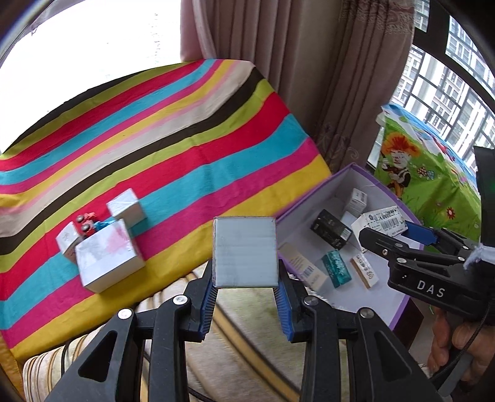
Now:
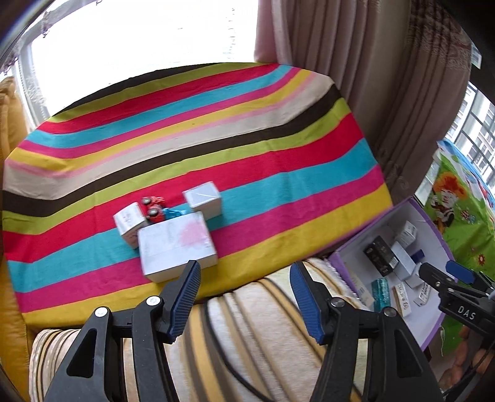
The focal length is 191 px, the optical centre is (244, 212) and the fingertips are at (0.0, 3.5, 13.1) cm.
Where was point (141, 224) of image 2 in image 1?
[76, 240]
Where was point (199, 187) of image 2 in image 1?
[120, 195]
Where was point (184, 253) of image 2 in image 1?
[111, 261]
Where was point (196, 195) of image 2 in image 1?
[117, 204]
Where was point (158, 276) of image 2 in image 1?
[95, 286]
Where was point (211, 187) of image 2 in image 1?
[131, 194]
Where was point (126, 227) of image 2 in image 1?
[66, 246]
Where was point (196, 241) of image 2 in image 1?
[119, 247]
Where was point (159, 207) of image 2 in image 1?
[90, 222]
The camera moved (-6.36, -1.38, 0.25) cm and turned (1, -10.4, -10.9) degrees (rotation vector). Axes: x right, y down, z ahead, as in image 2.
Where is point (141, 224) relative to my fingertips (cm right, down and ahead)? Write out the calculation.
Match in image 1: (76, 240)
Lens distortion: too large to triangulate
Depth by eye ≈ 21.6 cm
Right of the camera ≈ -13.1 cm
Down from the camera ≈ 1.5 cm
Offset = (right, down, depth) - fingertips = (-13.1, 1.5, 21.6) - (0.0, 3.5, 13.1) = (-13.1, -2.0, 8.5) cm
Between the fingers? no
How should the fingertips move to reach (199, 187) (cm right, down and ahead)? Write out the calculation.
Match in image 1: (120, 195)
Lens distortion: too large to triangulate
Depth by eye ≈ 25.4 cm
Right of the camera ≈ -6.2 cm
Down from the camera ≈ -3.5 cm
Offset = (right, down, depth) - fingertips = (-6.2, -3.5, 25.4) - (0.0, 3.5, 13.1) = (-6.2, -7.0, 12.3) cm
Between the fingers? no
